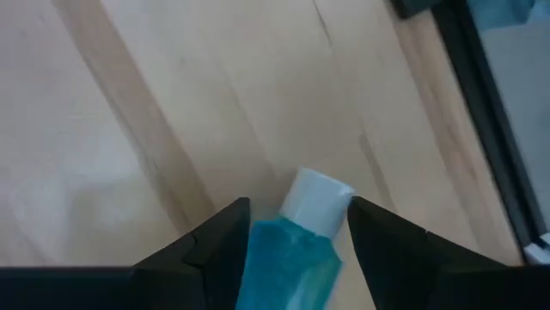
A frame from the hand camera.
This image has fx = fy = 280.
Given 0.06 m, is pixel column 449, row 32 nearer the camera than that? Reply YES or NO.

NO.

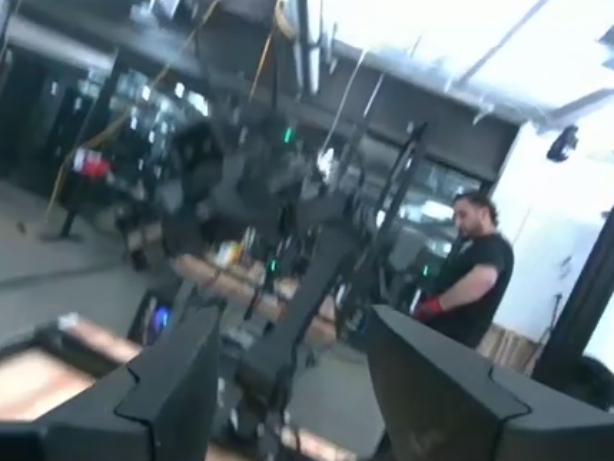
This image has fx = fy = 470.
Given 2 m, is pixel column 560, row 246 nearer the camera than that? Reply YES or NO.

NO.

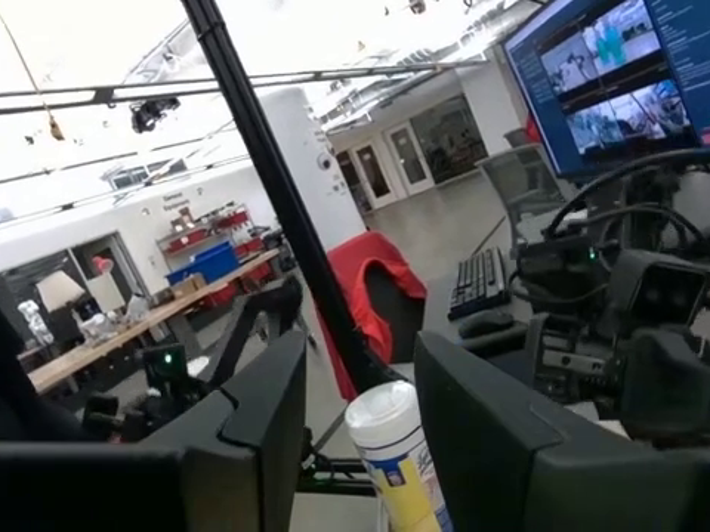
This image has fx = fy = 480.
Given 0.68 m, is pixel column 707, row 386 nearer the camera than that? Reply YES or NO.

YES.

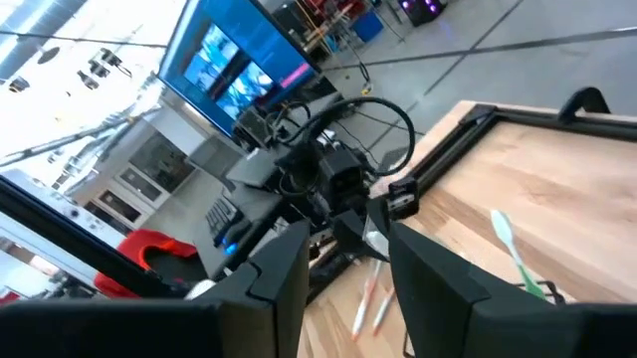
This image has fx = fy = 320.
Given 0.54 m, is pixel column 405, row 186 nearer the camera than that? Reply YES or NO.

YES.

